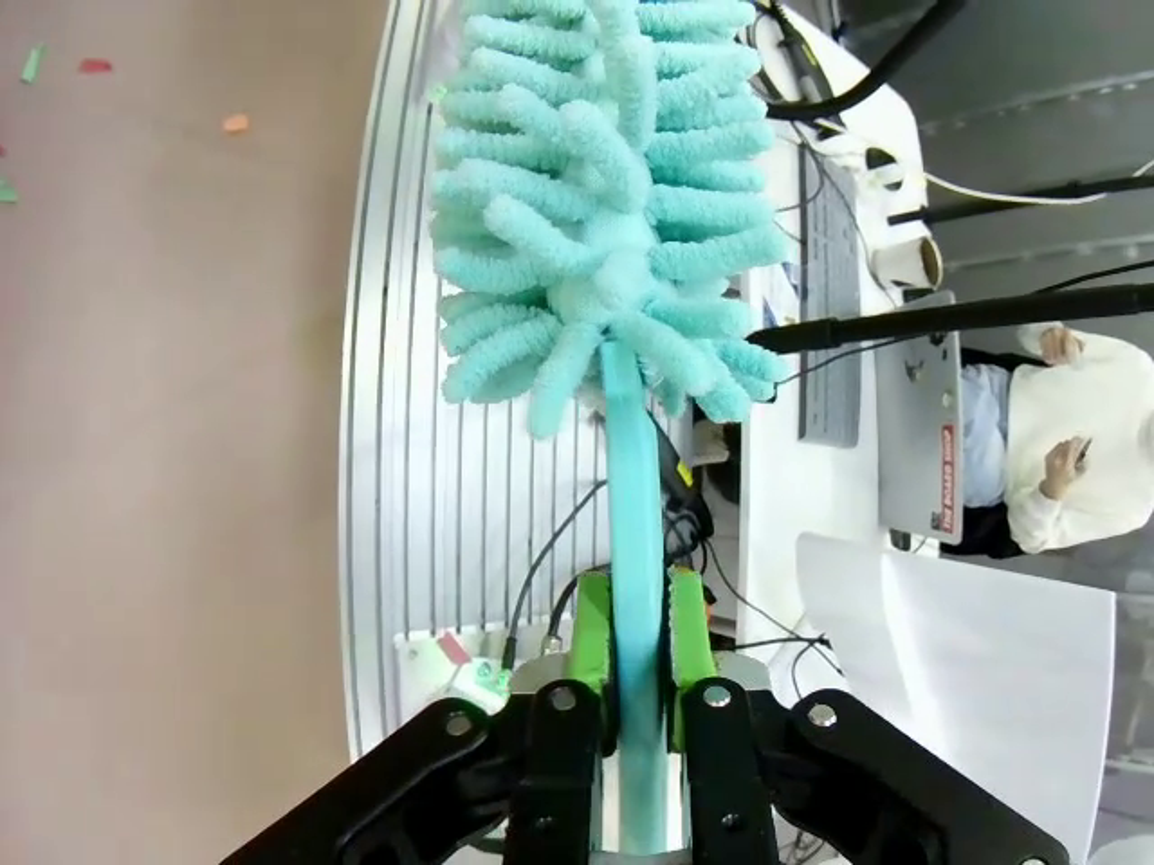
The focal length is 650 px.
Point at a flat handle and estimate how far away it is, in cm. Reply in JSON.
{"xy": [637, 541], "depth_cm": 13.7}
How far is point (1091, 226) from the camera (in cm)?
163.0
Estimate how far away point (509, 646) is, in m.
0.685
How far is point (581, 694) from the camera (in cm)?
11.3
